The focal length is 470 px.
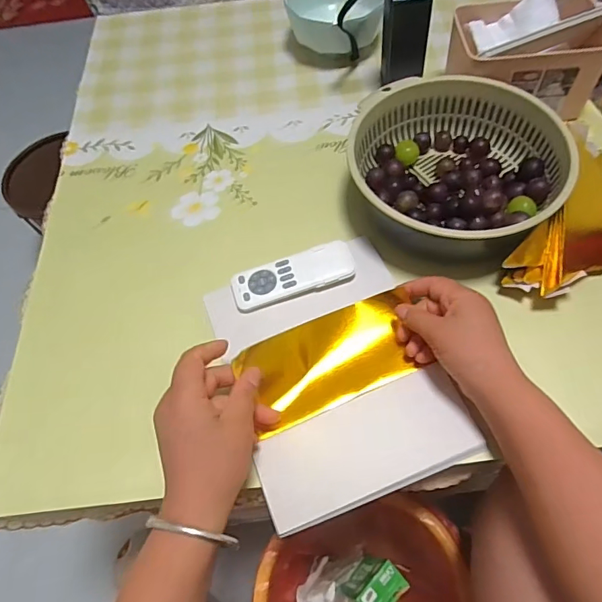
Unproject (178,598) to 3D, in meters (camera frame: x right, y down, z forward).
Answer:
(-0.081, 0.198, 0.316)

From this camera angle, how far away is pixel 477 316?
1.236 feet

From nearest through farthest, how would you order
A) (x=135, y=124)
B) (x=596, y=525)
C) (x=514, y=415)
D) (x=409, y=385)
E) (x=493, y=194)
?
(x=596, y=525) → (x=514, y=415) → (x=409, y=385) → (x=493, y=194) → (x=135, y=124)

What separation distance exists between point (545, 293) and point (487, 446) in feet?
0.514

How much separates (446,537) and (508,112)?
1.663 feet

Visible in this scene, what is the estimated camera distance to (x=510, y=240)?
46.1cm

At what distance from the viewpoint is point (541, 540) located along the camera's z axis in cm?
33.8

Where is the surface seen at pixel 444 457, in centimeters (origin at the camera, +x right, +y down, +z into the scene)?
(12.4, 13.5, 39.7)

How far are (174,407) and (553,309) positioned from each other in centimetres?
36.5

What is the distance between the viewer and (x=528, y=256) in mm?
452

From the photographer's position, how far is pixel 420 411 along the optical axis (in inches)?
16.26

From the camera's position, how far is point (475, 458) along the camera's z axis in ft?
1.279

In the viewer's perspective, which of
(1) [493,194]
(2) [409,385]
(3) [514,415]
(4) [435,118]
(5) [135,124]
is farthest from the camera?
(5) [135,124]

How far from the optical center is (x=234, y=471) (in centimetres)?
34.0

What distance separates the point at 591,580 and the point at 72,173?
68.4cm

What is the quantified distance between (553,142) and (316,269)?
284 millimetres

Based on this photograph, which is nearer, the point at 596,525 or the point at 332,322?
the point at 596,525

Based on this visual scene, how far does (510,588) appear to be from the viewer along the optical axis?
385 mm

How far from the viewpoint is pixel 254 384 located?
382 millimetres

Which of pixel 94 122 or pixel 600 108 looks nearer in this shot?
pixel 600 108

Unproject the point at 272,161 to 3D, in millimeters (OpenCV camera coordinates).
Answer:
(-36, -178, 596)

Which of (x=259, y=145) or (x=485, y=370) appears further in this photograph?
(x=259, y=145)

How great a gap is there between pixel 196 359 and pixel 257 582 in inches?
13.61
